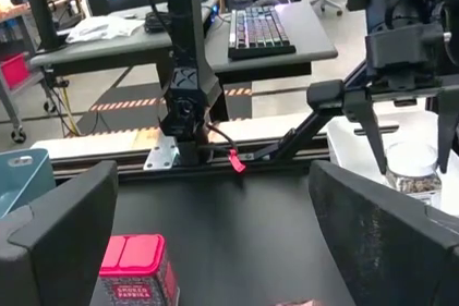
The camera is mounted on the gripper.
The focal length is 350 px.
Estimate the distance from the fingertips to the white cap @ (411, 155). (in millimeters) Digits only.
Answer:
323
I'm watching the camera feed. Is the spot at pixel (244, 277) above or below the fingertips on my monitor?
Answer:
below
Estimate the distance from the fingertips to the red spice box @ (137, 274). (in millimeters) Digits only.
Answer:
253
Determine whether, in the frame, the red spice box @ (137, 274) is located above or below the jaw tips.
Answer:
below
